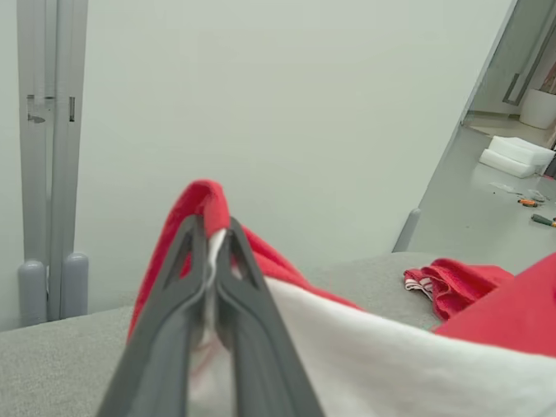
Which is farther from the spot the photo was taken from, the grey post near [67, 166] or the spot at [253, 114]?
spot at [253, 114]
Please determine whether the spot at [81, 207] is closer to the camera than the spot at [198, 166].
yes
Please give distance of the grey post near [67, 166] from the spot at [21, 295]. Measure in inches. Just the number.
9.0
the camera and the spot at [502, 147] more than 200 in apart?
no
